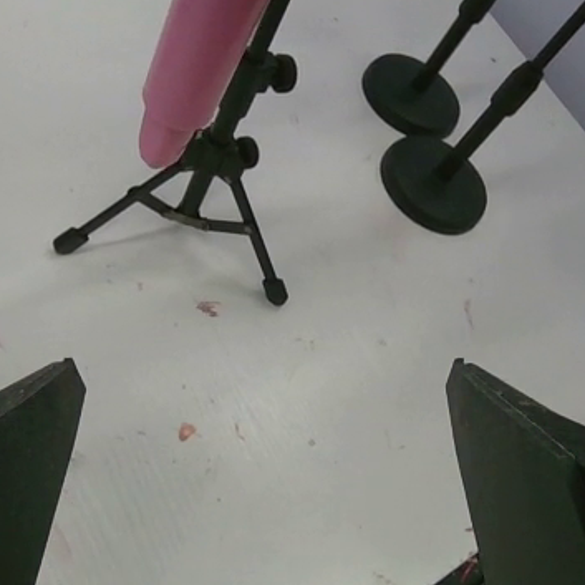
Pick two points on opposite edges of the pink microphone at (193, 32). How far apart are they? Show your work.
Actual size ≈ 3.1 cm
Edges: (166, 19), (240, 56)
Size in pixels = √((240 - 166)² + (56 - 19)²) = 83 px
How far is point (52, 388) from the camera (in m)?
0.133
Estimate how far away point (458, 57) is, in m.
0.759
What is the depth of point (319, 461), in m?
0.435
